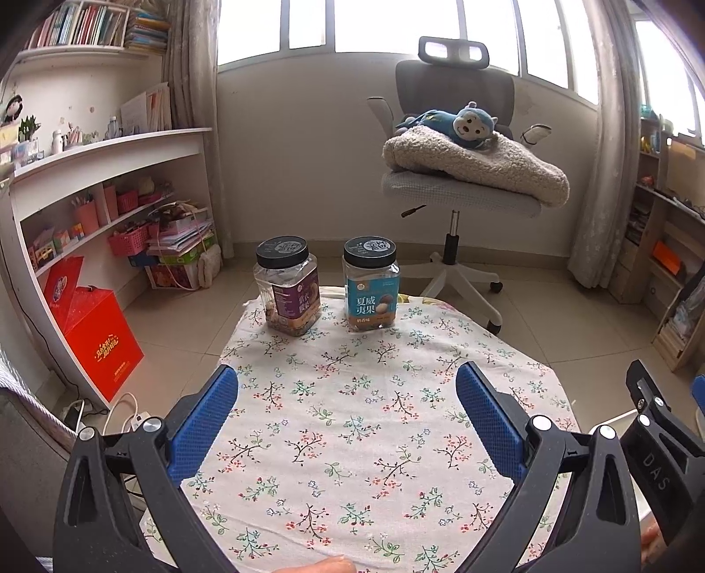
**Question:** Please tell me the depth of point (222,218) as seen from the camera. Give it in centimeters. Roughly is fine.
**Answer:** around 124 centimeters

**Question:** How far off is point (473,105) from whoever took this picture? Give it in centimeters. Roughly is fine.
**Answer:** around 58 centimeters

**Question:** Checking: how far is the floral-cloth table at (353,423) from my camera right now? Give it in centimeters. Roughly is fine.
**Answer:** around 35 centimeters

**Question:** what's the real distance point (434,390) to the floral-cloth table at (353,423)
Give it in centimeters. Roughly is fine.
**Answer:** around 14 centimeters

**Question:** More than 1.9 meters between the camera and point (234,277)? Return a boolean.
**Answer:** false

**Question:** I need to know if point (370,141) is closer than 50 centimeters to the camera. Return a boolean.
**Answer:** false

